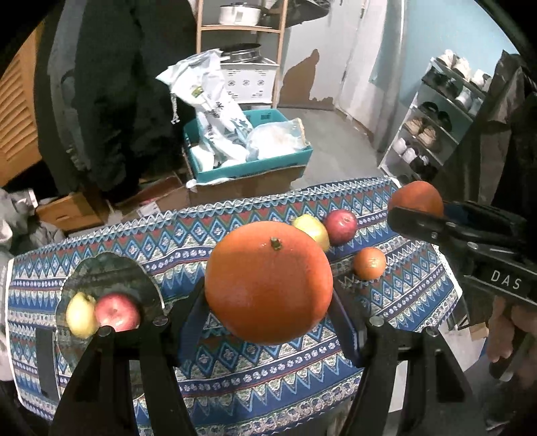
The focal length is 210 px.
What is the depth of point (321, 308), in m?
0.083
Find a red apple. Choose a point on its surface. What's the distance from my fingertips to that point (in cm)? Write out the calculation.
Where the fingertips would meet: pixel (266, 279), depth ≈ 13.1 cm
Red apple: pixel (340, 223), depth ≈ 36.1 cm
Ahead = object depth - fingertip depth = 36.1 - 13.1 = 23.0 cm
Right of the fingertips ≈ 13.4 cm
Down from the fingertips ≈ -4.0 cm
Distance = √(ahead² + right² + down²) = √(23.0² + 13.4² + (-4.0)²) = 26.9 cm
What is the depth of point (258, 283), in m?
0.079
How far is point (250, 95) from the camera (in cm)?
64.5
